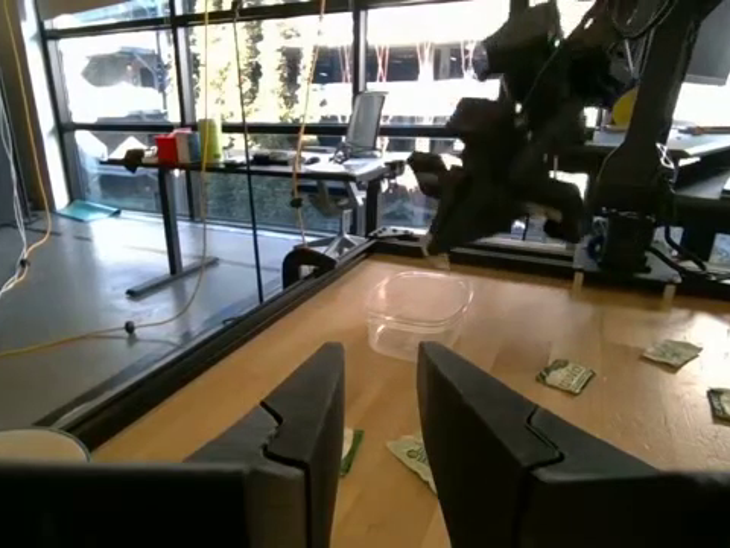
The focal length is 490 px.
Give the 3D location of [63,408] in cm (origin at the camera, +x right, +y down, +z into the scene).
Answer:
(-103.9, 46.4, 159.3)

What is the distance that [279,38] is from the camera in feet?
10.46

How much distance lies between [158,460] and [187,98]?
3.65 metres

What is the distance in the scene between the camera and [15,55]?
3524 millimetres

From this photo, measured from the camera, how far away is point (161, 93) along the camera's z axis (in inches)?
141.27

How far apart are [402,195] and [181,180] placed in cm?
165.5

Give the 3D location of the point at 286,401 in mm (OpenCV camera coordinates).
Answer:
(-12, 20, 75)

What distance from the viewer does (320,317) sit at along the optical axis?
1.907 ft

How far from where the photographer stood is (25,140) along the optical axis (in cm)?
372.4

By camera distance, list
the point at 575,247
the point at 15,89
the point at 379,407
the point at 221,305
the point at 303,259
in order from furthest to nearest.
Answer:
1. the point at 15,89
2. the point at 221,305
3. the point at 575,247
4. the point at 303,259
5. the point at 379,407

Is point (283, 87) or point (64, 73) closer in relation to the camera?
point (283, 87)

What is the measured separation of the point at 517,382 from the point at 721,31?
1136mm

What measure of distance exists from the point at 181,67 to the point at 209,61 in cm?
26.7

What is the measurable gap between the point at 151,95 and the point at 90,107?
2.156ft

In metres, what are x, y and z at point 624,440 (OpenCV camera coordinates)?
(0.196, 0.127, 0.389)

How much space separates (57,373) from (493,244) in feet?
5.83

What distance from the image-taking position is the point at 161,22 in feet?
11.17

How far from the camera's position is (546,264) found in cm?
73.1

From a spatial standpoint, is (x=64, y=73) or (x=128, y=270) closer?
(x=128, y=270)

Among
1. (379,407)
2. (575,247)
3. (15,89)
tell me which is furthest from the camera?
(15,89)

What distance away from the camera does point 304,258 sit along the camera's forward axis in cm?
69.8

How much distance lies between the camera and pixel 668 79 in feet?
2.04

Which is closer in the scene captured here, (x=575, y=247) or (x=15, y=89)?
(x=575, y=247)
